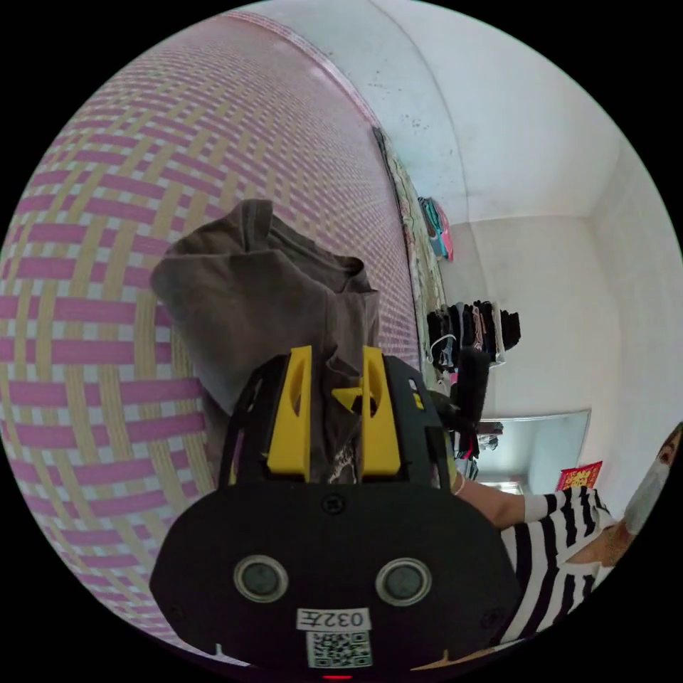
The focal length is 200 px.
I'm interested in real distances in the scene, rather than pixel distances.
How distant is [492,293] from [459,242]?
2.013 feet

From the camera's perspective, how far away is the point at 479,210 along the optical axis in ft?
4.467

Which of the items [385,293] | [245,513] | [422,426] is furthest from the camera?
[385,293]

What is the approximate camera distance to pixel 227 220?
0.434 feet

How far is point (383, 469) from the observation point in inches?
2.38

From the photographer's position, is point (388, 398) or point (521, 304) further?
point (521, 304)

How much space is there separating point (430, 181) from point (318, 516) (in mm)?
1860

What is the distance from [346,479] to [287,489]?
268 millimetres

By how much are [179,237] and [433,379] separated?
2.966ft

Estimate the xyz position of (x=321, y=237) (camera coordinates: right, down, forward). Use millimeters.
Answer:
(-33, -163, 272)

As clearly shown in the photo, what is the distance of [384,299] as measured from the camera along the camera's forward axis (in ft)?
1.581

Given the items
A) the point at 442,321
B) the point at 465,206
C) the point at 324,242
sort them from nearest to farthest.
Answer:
the point at 324,242 < the point at 442,321 < the point at 465,206

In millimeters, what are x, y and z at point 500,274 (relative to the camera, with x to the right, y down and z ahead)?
(1513, -698, 1507)

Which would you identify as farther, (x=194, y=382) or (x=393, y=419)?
(x=194, y=382)

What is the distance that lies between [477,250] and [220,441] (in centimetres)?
229.4

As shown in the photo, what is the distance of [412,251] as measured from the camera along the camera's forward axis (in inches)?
30.53

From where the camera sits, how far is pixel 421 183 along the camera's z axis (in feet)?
3.893

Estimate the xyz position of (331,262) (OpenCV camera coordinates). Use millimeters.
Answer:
(-18, -123, 275)

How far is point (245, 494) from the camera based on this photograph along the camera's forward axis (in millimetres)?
45

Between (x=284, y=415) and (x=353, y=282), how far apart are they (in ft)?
0.909

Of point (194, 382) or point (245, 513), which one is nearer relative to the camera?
point (245, 513)

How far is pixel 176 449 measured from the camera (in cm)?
9.5

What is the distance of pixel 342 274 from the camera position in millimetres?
298
